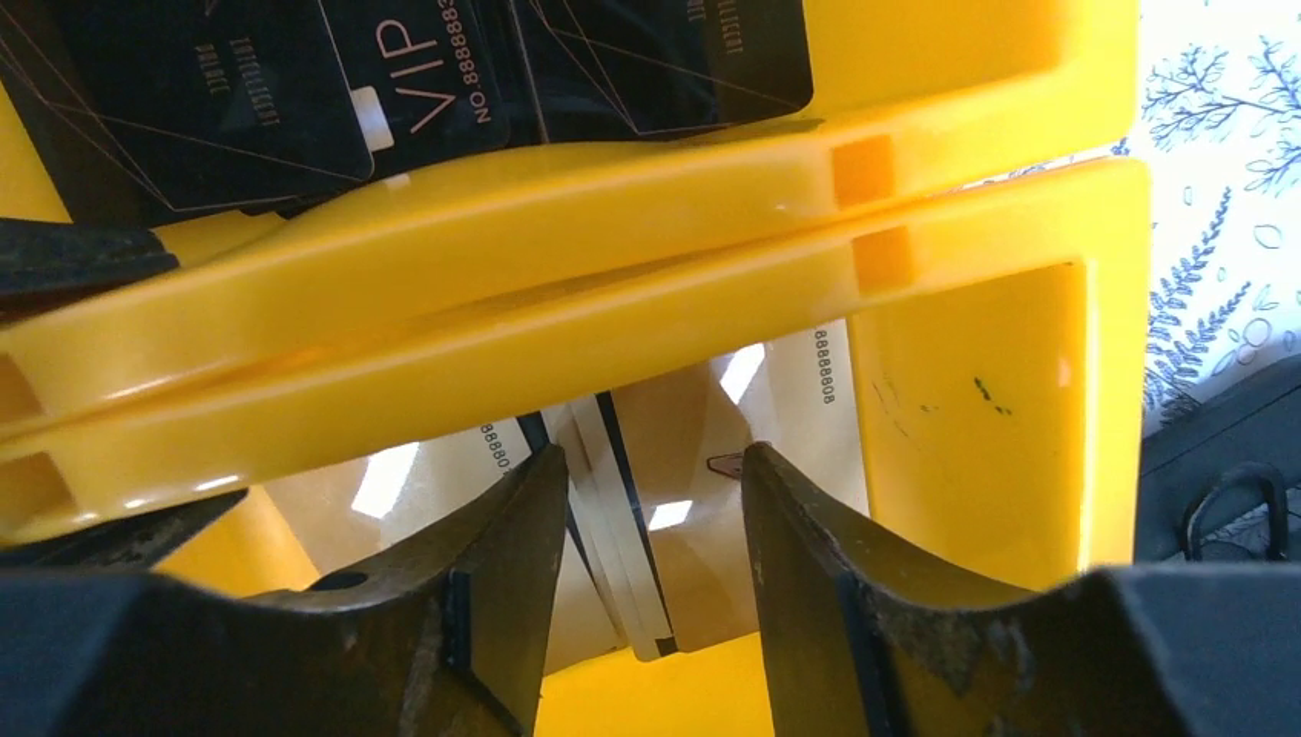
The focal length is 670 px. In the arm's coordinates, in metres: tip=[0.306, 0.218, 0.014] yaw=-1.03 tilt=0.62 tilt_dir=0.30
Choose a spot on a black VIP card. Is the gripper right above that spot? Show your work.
Black VIP card: at (187, 91)
Spot straight below the gripper: (652, 454)
Offset right in the picture ≈ -0.083 m
Offset up in the picture ≈ 0.075 m
Picture right, in the arm's axes = (cos(yaw), sin(yaw)) = (cos(-1.03), sin(-1.03)) = (0.515, -0.857)
Picture up, in the arm's axes = (-sin(yaw), cos(yaw)) = (0.857, 0.515)
Move = offset right × picture right + offset up × picture up = -0.083 × (0.515, -0.857) + 0.075 × (0.857, 0.515) = (0.022, 0.110) m
Goal = tip + move = (0.306, 0.218) + (0.022, 0.110) = (0.328, 0.328) m
Distance to move = √(0.022² + 0.110²) = 0.112 m
Lined up (within 0.02 m)? 0.112 ≥ 0.02, so no
